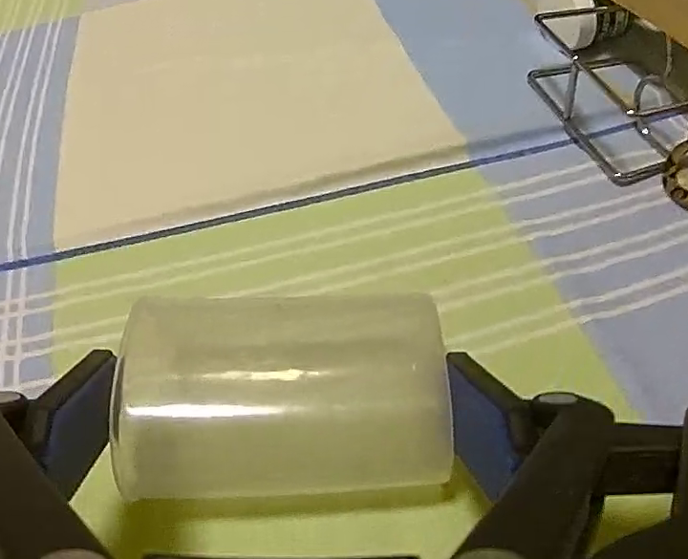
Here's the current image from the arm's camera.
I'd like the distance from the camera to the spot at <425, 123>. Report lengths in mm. The spot at <425, 123> sits about 258 mm away.
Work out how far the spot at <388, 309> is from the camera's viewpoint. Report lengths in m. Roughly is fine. It's about 0.16 m away.
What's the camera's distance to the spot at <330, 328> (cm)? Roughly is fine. Around 15 cm.
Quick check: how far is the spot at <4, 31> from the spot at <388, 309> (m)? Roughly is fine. That's roughly 0.29 m.
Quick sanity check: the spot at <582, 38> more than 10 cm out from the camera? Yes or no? yes
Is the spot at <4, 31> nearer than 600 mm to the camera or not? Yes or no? yes
